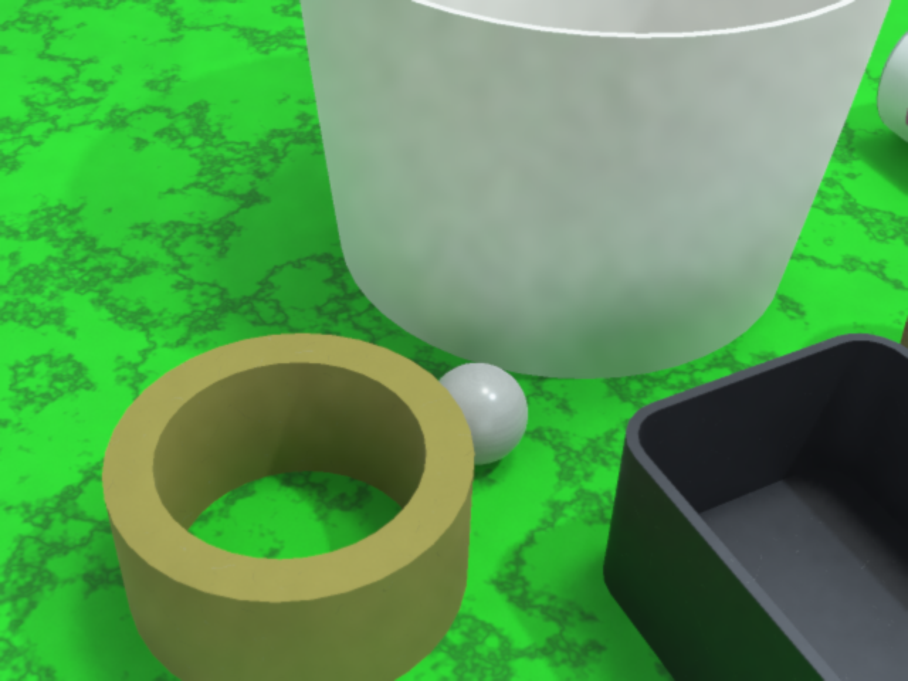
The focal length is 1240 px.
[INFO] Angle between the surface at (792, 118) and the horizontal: 85 degrees
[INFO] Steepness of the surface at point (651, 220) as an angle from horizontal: 84 degrees
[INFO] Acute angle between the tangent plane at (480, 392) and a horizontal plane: 21 degrees
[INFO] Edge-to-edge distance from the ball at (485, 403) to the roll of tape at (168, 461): 0.5 centimeters
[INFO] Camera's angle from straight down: 49 degrees
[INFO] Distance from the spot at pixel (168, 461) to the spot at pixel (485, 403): 9.9 centimeters
